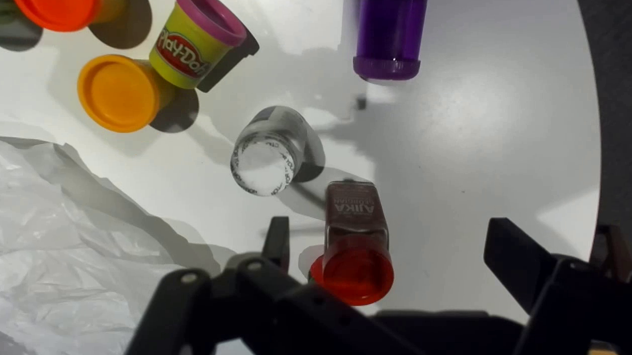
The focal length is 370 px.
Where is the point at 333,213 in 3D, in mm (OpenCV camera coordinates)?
(12, 25, 258)

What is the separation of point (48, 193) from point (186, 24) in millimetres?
195

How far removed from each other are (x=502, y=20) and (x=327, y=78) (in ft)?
0.432

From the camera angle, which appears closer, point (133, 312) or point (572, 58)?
point (572, 58)

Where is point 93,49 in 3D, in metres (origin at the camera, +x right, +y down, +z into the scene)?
(-0.171, -0.098, 0.286)

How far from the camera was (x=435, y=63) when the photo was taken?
277mm

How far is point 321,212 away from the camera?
12.96 inches

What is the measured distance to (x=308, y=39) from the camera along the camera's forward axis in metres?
0.275

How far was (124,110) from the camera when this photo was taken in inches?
9.83

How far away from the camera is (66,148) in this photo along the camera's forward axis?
31.8 cm

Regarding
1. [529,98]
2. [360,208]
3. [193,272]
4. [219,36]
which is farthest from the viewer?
[529,98]

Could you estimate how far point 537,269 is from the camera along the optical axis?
12.4 centimetres

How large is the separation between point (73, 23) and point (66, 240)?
159 mm

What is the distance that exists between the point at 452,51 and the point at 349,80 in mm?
79

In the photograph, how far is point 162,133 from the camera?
308 millimetres

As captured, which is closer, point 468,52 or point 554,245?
point 468,52

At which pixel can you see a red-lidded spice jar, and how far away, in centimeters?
(353,212), 25.7 centimeters

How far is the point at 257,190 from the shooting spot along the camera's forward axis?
0.758 feet
